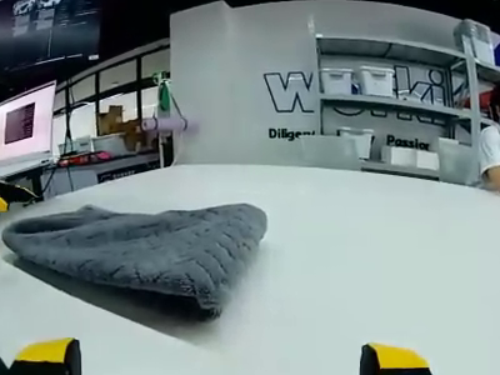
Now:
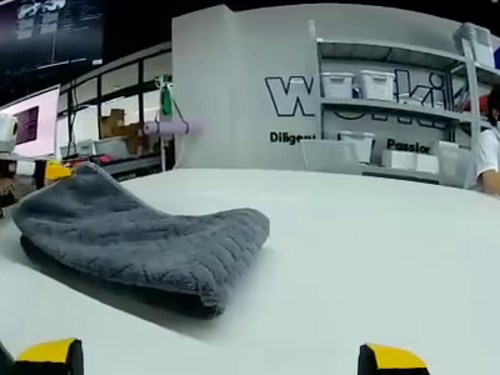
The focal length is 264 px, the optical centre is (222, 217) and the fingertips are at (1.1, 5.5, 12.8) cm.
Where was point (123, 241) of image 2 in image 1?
[112, 241]
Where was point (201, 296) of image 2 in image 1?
[198, 299]
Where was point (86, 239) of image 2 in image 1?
[75, 242]
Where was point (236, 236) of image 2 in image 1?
[232, 232]
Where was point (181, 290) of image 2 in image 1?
[177, 292]
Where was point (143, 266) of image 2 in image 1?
[135, 268]
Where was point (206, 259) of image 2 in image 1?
[202, 258]
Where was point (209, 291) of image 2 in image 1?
[206, 294]
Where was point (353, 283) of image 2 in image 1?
[354, 281]
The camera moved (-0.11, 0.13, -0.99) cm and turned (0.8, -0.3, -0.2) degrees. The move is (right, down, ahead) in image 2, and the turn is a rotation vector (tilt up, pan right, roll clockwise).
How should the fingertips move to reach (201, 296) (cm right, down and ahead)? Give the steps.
In image 1: (198, 299)
Lens distortion: small
With the camera's turn undone = (198, 299) rotated by (-0.8, 0.3, 0.2) degrees = (199, 303)
Parallax in y = 303 − 296 = 7 px, too small to triangulate
Depth ≈ 18.4 cm
Right of the camera ≈ -1.5 cm
Down from the camera ≈ 5.8 cm
Offset = (right, down, depth) − fingertips = (-1.5, 5.8, 18.4) − (1.1, 5.5, 12.8) = (-2.6, 0.3, 5.6) cm
Between the fingers? no
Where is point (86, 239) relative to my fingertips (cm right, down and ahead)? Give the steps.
In image 1: (75, 242)
Lens distortion: too large to triangulate
Depth ≈ 27.9 cm
Right of the camera ≈ -15.8 cm
Down from the camera ≈ 2.6 cm
Offset = (right, down, depth) − fingertips = (-15.8, 2.6, 27.9) − (1.1, 5.5, 12.8) = (-16.9, -2.9, 15.1) cm
Between the fingers? no
